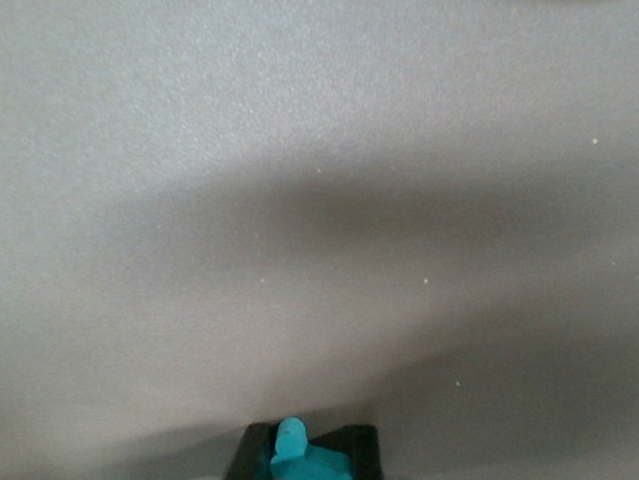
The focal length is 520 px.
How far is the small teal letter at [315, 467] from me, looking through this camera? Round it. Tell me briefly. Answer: I'd say 15 cm.
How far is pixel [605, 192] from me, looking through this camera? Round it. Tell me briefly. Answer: I'd say 14 cm.
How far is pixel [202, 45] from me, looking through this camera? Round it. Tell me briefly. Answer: I'd say 14 cm.
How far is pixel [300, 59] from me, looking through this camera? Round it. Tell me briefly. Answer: I'd say 14 cm.
